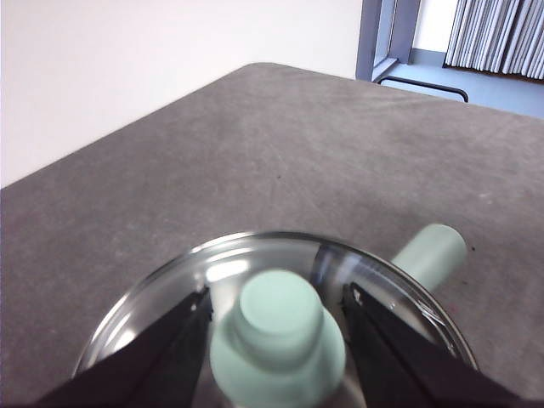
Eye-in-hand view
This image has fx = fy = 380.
Query: Is the point at (489, 297) less than 60 centimetres out from the lens?
Result: yes
Query: What's the z-distance of the point at (274, 209) from the camera (cm)? A rough figure will do. Say it as you would aloud.
Result: forty-six centimetres
Query: For this image, determine the depth of the point at (116, 383). Measure in cm. A rough figure will do. Say it as you would aloud.
Result: seven centimetres
Query: Estimate depth: the point at (25, 219). Measure in cm. A rough figure will do. Say it as you would aloud.
Result: forty-five centimetres
Query: Tell me the distance from the viewpoint to the point at (416, 386). Measure in cm. A rough figure will do. Say it as you would aloud.
Result: seven centimetres
Query: How far does the point at (335, 360) sit from the point at (489, 297) (cm)? A rough figure will do. Say it as you would aloud.
Result: twenty-nine centimetres
